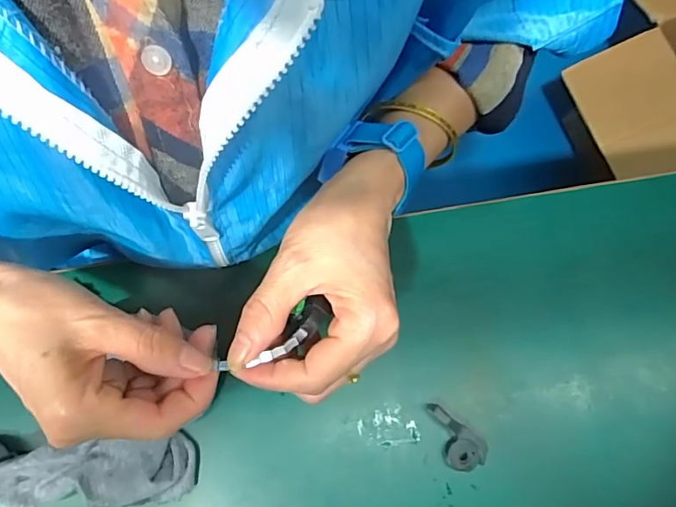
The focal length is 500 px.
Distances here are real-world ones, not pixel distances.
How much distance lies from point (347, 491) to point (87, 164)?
249 millimetres

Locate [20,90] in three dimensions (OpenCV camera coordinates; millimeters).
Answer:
(-109, -55, 164)

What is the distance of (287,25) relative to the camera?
169 mm

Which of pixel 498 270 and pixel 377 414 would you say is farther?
pixel 498 270

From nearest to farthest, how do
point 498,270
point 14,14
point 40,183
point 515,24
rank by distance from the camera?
point 14,14
point 40,183
point 515,24
point 498,270

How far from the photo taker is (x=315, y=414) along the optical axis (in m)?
0.33

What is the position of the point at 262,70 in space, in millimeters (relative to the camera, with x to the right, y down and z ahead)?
(-27, -62, 173)

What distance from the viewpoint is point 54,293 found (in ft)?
0.65

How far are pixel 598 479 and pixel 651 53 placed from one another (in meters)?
0.91

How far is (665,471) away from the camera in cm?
32.8

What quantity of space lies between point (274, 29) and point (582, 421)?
0.31 metres

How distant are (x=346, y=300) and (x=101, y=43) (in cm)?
13.9

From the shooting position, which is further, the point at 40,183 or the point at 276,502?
the point at 276,502

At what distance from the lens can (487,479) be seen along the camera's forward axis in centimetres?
31.7

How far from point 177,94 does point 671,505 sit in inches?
14.72

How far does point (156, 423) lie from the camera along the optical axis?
194 mm

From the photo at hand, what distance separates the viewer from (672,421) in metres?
0.34

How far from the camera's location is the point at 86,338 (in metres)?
0.20

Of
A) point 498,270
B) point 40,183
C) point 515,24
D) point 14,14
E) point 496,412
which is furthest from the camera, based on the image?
point 498,270

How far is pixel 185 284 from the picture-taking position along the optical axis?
1.169 ft

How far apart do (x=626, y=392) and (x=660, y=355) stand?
0.138 feet

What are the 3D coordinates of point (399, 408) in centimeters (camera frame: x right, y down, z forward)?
(4.0, 10.4, 32.9)

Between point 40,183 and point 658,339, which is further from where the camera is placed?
point 658,339
